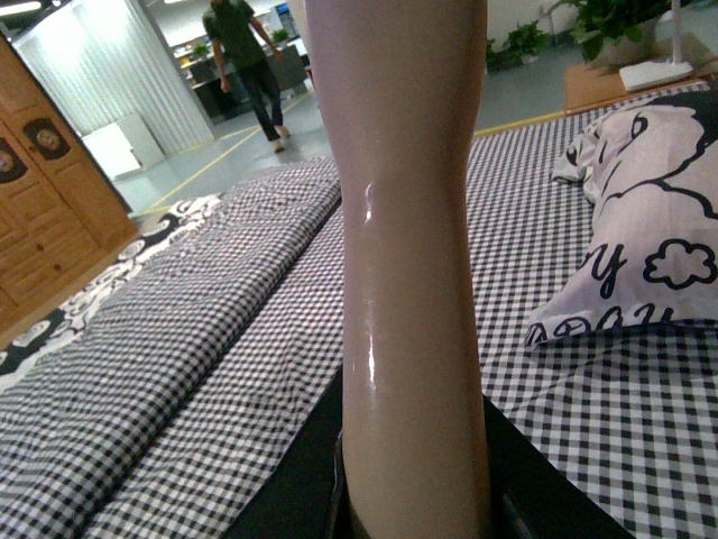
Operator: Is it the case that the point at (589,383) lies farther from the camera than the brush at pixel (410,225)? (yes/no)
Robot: yes
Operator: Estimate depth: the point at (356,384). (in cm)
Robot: 7.3 cm
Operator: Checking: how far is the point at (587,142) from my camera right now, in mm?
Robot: 929 mm
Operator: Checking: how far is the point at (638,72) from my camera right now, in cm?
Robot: 137.3 cm
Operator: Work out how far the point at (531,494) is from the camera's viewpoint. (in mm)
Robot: 67 mm
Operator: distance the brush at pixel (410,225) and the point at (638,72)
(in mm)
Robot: 1673 mm
